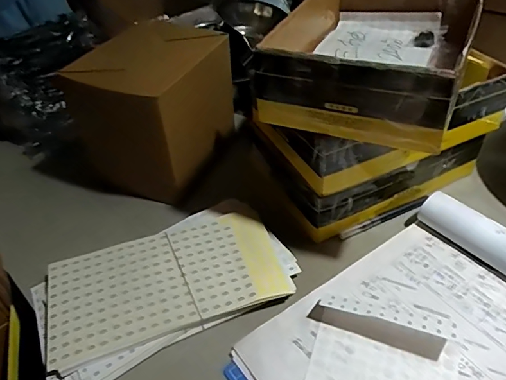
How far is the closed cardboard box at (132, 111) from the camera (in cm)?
56.6
